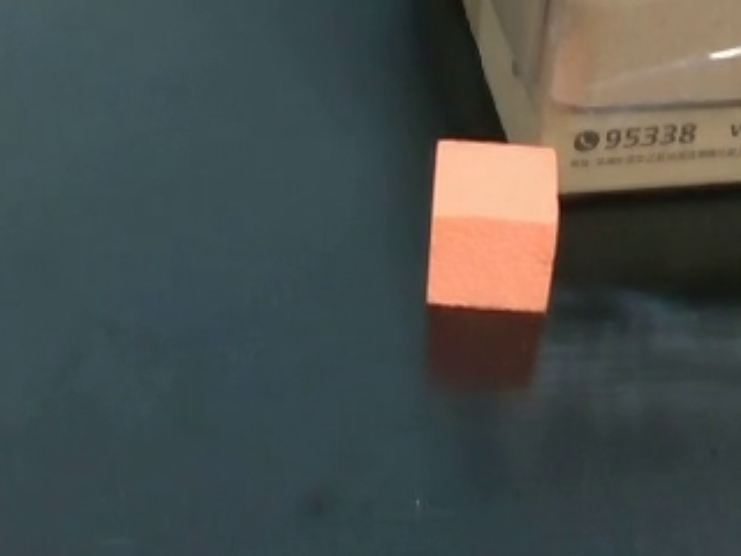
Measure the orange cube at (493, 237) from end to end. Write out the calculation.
Actual size: about 7.2 cm
Edges: (483, 379), (500, 145)
Size in pixels = sqrt((500 - 483)^2 + (379 - 145)^2) = 235 px
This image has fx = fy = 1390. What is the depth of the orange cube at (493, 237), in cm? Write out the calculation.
Distance = focal length * actual size / size in pixels = 1390 * 7.2 / 235 = 42.6 cm
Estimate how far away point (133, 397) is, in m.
0.403
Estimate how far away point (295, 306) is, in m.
0.431
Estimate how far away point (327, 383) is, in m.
0.406
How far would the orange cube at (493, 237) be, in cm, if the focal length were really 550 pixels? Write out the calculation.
Distance = focal length * actual size / size in pixels = 550 * 7.2 / 235 = 16.9 cm
